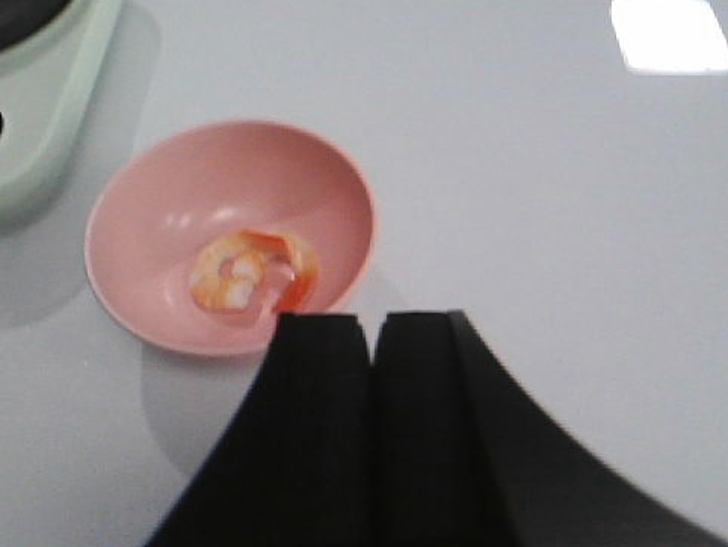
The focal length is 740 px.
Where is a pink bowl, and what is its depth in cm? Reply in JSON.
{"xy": [213, 180], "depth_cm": 39.6}
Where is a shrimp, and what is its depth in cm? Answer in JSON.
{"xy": [230, 278], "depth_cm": 37.5}
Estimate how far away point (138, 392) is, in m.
0.360
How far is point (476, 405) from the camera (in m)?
0.088
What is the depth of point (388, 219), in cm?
42.2
